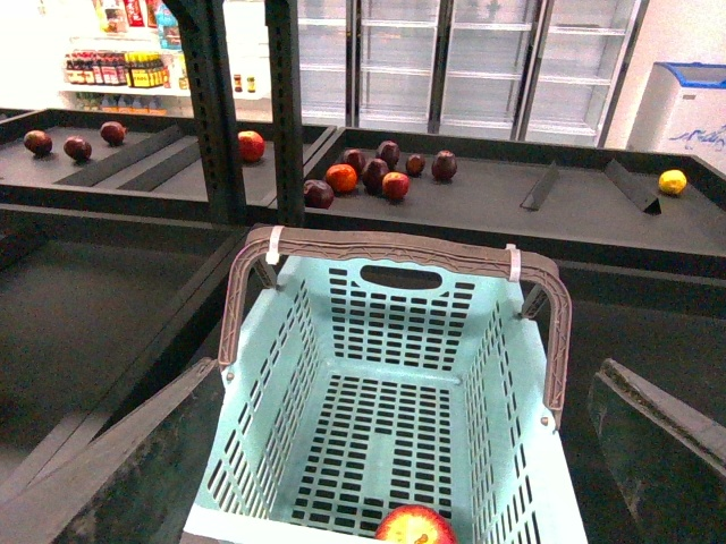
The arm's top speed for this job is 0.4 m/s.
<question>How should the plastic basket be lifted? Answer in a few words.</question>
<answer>By its handle, keeping it level.</answer>
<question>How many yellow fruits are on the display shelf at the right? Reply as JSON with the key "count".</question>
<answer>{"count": 1}</answer>
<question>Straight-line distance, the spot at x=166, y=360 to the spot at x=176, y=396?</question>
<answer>22.7 inches</answer>
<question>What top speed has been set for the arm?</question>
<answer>The arm's top speed is set to 0.4 m/s.</answer>
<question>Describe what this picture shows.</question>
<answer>A pale green plastic basket with a red and yellow fruit in it sits in front of dark, mostly empty store display shelves holding scattered fruit, with bottles and glass-fronted coolers behind.</answer>
